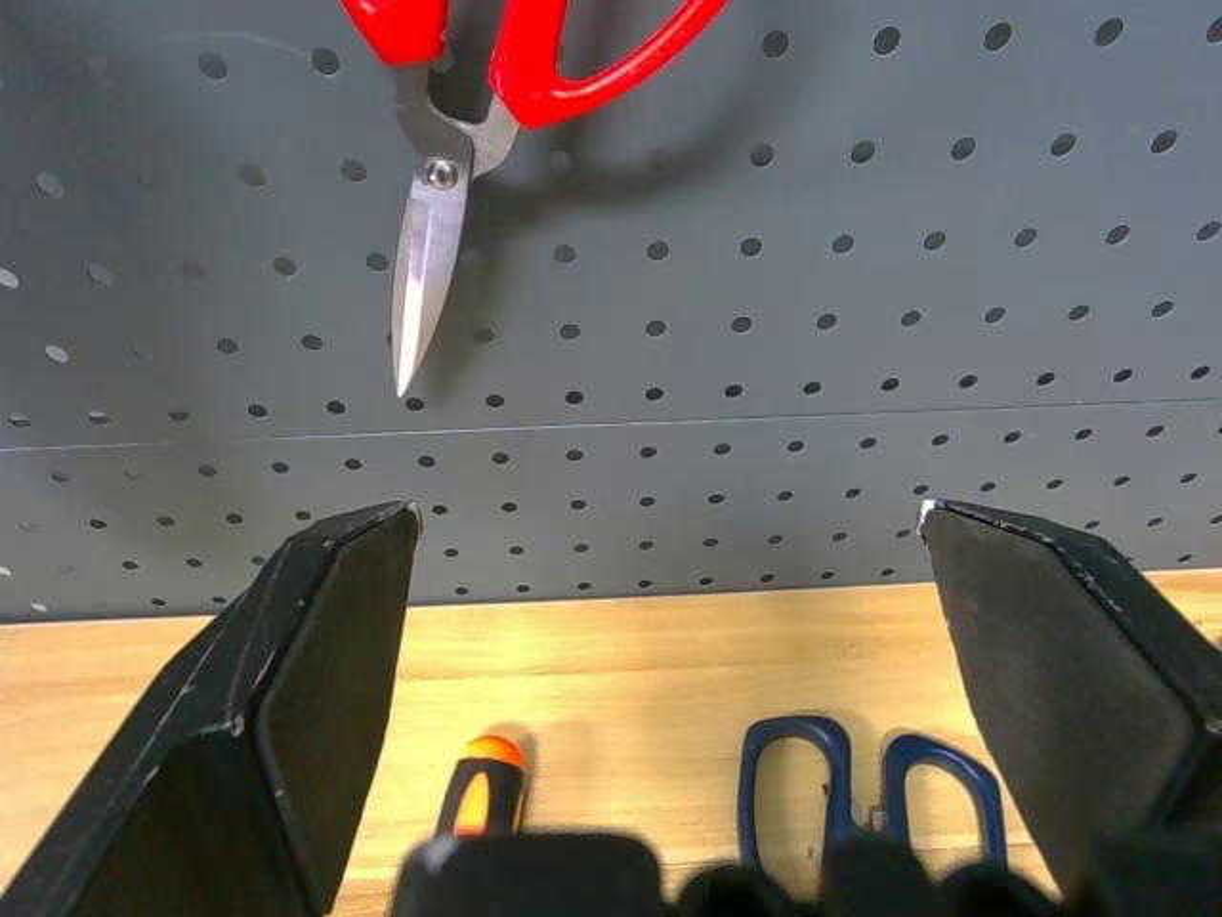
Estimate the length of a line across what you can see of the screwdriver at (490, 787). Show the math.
Actual size ≈ 2.7 cm
Endpoints: (449, 781), (526, 793)
Apparent size = sqrt((526 - 449)^2 + (793 - 781)^2) = 78 px
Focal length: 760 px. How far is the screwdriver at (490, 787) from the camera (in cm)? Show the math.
Distance = focal length * actual size / apparent size = 760 * 2.7 / 78 = 26.3 cm
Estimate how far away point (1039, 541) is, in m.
0.081
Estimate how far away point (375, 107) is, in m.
0.169
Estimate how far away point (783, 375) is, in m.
0.241
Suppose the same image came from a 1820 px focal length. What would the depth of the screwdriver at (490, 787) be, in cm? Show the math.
Distance = focal length * actual size / apparent size = 1820 * 2.7 / 78 = 63.0 cm
